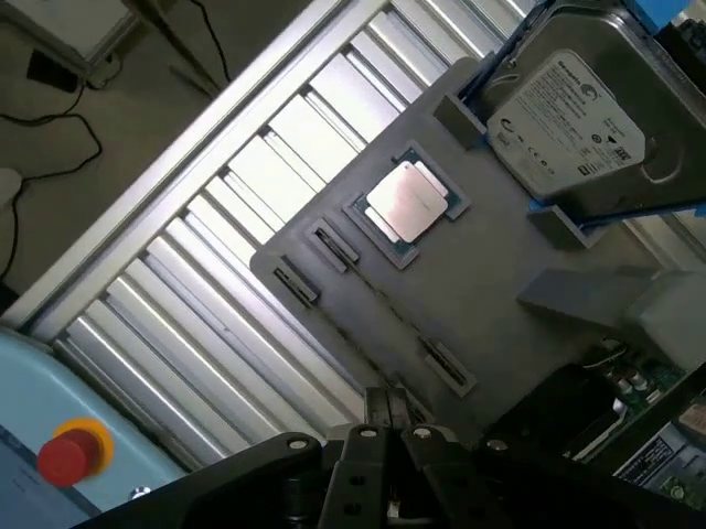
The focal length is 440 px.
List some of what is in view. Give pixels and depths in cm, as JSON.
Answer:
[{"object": "square silver processor chip", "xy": [408, 202], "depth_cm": 27.8}, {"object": "hard drive", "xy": [568, 109], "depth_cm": 19.7}, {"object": "tray", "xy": [496, 285], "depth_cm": 29.4}, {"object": "red stop button", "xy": [74, 452], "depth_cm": 23.8}]

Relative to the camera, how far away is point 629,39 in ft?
0.48

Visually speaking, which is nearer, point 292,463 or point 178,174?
point 292,463

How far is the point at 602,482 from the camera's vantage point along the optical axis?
85 mm

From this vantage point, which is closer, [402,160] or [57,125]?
[402,160]

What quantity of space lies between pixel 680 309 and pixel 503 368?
0.481ft

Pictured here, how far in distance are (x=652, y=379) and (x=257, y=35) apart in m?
1.13

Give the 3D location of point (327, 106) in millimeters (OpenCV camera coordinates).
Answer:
(-17, -112, 296)

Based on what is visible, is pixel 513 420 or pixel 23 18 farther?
pixel 23 18

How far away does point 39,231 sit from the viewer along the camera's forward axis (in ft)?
3.71

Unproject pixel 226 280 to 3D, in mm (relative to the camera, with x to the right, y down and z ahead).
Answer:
(-86, 8, 298)

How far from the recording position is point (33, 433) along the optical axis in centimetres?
25.5

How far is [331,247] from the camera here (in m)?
0.27

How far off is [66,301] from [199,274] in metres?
0.09

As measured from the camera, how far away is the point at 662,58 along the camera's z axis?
14.7 centimetres

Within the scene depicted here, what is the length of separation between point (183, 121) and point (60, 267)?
943mm

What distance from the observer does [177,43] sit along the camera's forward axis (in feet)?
1.56

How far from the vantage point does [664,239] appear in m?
0.30
